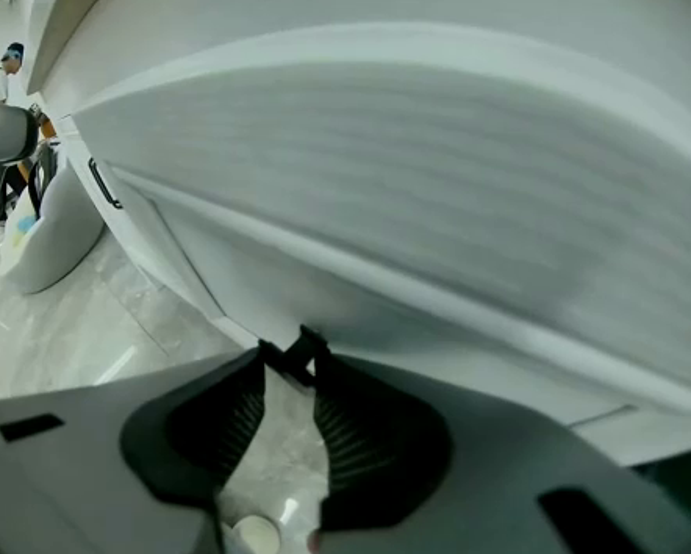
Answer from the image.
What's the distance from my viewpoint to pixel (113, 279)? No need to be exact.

78 centimeters.

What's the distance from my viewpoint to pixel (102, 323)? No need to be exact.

66 centimeters.

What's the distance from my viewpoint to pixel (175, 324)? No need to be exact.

70 centimeters.

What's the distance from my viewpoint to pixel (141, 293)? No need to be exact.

75 centimeters.

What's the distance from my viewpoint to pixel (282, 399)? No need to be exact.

64 centimeters.

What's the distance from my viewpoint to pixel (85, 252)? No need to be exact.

84 centimeters.

